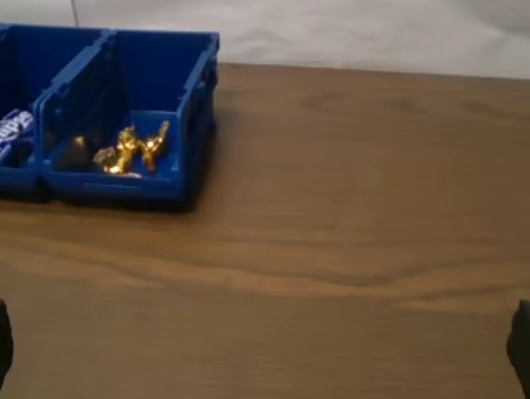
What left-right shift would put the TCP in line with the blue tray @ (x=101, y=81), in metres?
0.14 metres left
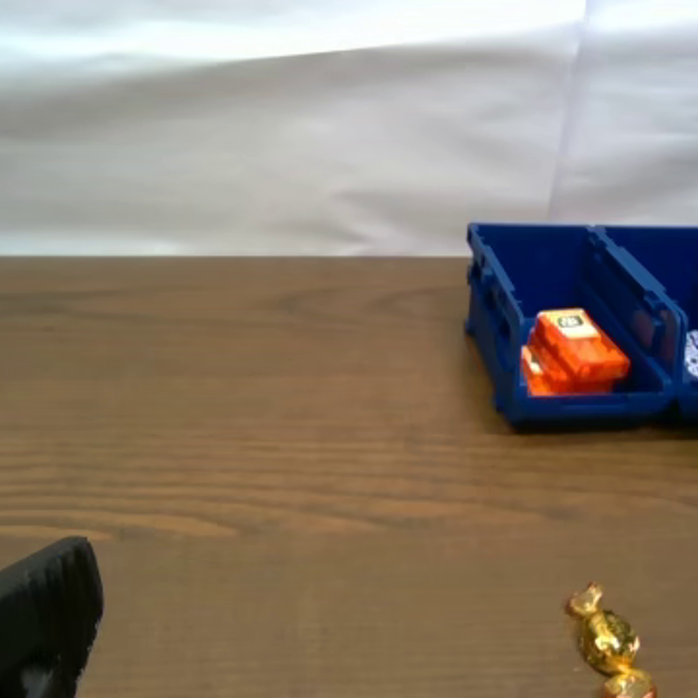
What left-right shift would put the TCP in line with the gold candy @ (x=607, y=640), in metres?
0.08 metres right
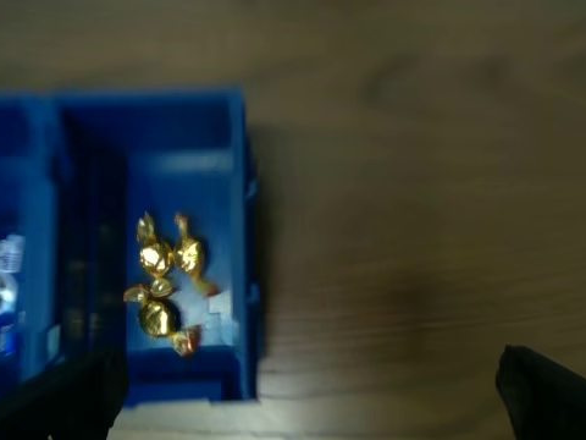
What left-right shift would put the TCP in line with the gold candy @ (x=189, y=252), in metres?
0.09 metres left
